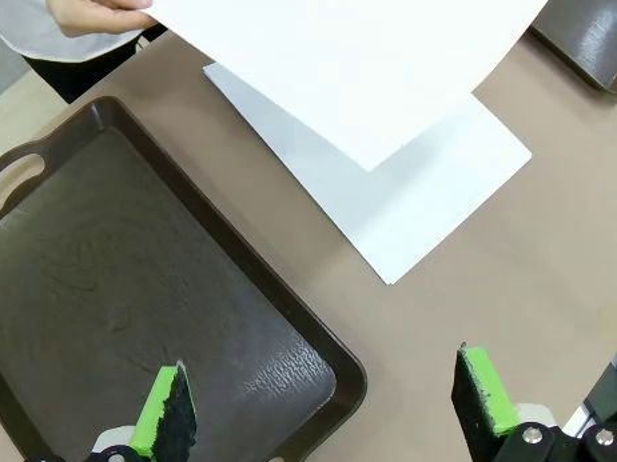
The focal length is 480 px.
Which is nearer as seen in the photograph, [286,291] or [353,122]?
[353,122]

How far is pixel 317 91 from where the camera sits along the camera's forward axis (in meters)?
0.299

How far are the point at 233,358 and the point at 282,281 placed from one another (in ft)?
0.265

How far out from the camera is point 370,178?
45.9 centimetres

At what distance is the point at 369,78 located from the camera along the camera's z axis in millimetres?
297

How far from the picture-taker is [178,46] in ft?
1.655

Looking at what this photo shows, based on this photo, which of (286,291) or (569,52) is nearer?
(286,291)

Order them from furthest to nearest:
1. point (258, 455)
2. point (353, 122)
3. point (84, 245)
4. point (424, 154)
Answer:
point (424, 154)
point (84, 245)
point (258, 455)
point (353, 122)

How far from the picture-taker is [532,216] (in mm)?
451

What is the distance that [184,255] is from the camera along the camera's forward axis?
431 millimetres

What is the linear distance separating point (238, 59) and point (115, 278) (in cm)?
23.5

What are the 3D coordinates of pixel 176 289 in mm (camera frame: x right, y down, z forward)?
(-118, 53, 421)

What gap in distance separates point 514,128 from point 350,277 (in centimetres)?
24.4

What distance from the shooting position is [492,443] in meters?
0.099

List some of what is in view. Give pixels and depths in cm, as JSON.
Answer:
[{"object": "held sheet", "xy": [350, 11], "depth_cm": 31.7}]

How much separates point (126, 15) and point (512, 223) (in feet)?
1.313

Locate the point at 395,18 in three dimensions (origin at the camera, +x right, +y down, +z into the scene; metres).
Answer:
(0.062, -0.147, 0.309)

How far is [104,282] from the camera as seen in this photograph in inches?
16.57
